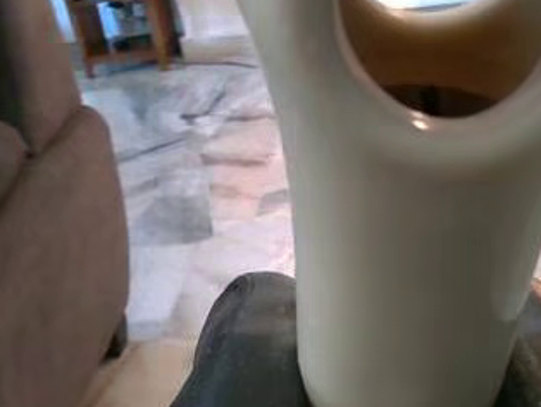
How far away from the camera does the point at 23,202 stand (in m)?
0.901

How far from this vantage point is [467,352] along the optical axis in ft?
0.196

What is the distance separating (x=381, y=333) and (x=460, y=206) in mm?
13

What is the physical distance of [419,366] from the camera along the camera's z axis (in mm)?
60

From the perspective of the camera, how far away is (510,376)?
68mm

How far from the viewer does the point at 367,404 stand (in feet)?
0.208

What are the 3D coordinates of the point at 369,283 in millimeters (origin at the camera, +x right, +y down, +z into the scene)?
(8, 7, 57)

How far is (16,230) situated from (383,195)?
34.59 inches

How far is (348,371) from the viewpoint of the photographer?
2.46 inches

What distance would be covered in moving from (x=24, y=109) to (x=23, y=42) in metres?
0.088

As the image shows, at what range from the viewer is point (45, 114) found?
994 mm

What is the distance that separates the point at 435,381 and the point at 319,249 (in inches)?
0.64

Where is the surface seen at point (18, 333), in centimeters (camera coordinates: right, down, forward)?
(-30.0, 15.6, 85.5)

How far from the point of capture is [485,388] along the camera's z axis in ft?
0.210

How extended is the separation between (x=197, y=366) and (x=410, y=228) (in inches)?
1.31

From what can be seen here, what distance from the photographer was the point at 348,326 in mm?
60

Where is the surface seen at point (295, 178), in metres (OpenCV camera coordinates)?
(0.002, -0.002, 0.058)
